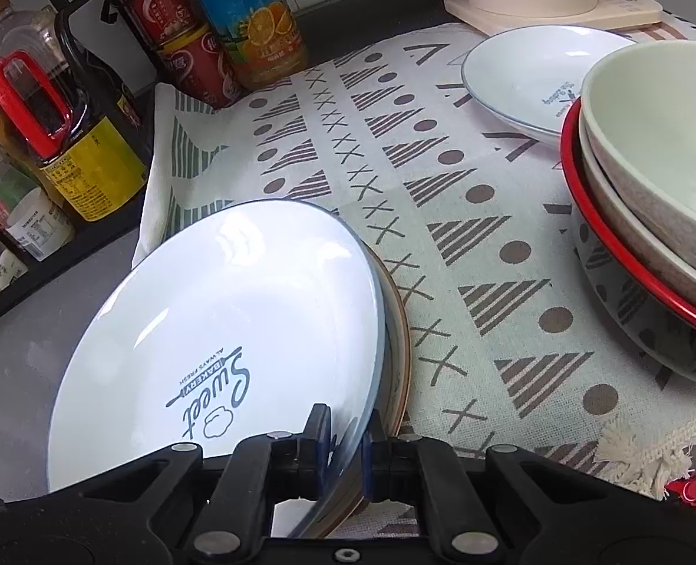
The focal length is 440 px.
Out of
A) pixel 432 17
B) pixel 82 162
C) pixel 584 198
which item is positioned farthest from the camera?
pixel 432 17

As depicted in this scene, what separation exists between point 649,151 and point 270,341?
202 mm

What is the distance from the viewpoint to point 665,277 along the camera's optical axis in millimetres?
112

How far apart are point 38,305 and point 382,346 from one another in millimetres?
383

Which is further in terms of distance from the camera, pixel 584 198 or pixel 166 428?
pixel 166 428

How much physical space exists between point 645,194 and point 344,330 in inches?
4.91

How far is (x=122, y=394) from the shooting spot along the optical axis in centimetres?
20.7

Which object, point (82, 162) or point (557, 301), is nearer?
point (557, 301)

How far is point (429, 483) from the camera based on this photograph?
75 millimetres

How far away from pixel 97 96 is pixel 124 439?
242 mm

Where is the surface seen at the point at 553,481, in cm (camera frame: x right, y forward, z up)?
(4.0, 7.2, -3.8)

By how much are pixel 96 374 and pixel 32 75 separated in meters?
0.248

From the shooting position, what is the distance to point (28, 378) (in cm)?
30.5

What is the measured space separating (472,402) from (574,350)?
0.183 feet

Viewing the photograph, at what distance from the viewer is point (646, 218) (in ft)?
0.367

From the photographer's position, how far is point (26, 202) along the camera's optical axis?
0.336 m

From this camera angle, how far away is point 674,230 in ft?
0.331

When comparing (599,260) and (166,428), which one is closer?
(599,260)

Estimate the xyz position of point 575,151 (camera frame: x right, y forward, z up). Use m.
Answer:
(0.090, 0.152, 0.053)

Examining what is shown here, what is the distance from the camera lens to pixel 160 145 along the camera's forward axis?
330 mm

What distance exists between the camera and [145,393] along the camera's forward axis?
0.209 meters

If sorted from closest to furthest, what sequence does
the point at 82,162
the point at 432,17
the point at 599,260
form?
the point at 599,260, the point at 82,162, the point at 432,17

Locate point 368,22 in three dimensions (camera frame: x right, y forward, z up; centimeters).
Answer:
(2.3, 44.2, 30.1)
